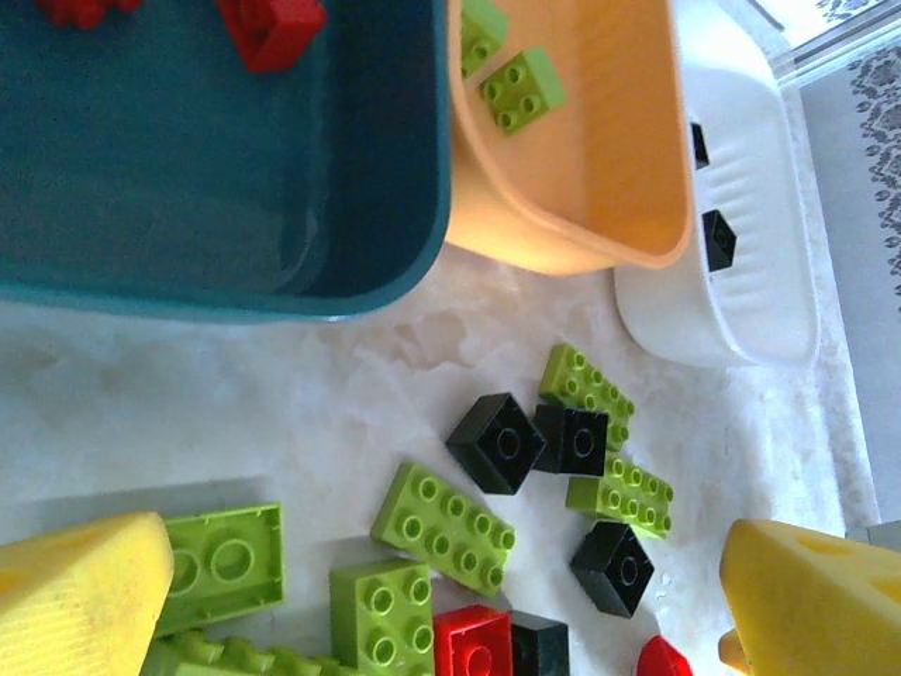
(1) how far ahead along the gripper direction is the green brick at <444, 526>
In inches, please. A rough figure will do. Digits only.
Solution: 4
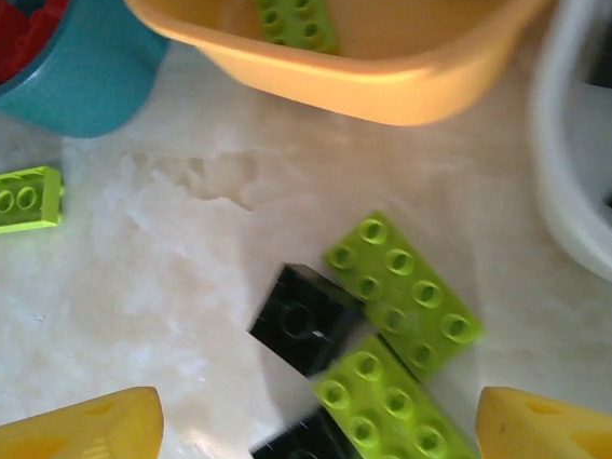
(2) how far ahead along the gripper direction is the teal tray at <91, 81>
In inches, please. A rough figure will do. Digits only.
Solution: 5
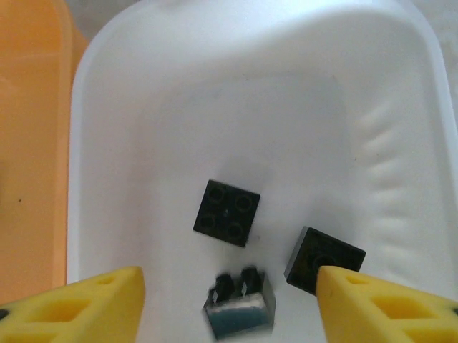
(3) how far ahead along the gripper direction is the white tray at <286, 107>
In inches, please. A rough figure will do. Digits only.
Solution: 4
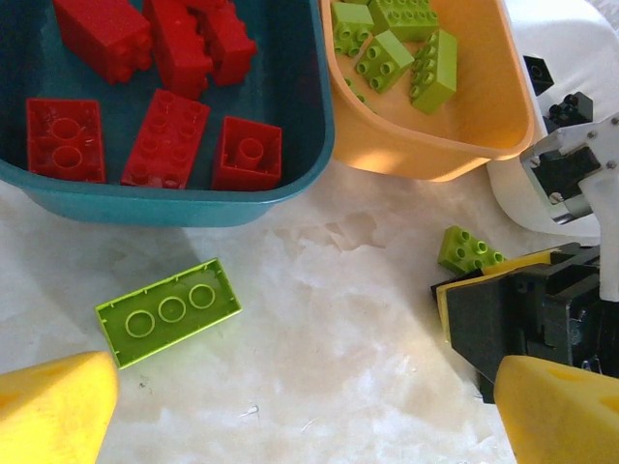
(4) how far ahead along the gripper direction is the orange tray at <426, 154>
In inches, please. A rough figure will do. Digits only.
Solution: 7
